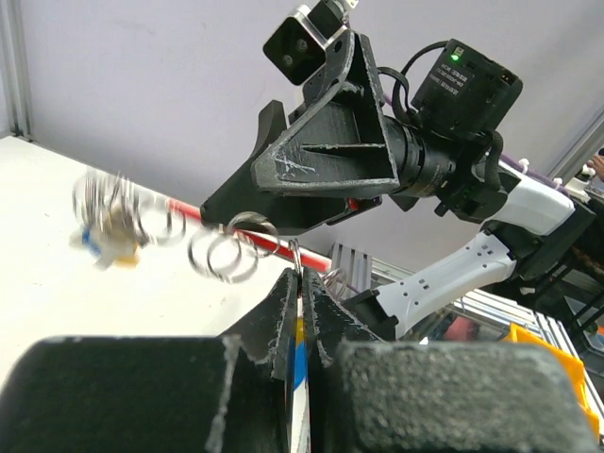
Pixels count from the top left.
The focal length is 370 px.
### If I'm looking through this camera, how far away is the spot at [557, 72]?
Its depth is about 0.564 meters.

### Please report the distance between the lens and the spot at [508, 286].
About 1.934 meters.

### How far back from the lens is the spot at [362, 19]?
Looks like 0.562 meters.

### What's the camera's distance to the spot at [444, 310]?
I'd estimate 0.786 meters.

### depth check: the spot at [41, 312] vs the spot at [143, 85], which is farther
the spot at [143, 85]

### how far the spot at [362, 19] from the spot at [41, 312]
Around 0.623 meters.

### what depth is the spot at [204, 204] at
Close to 0.213 meters.

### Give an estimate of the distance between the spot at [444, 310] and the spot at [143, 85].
roughly 0.751 meters

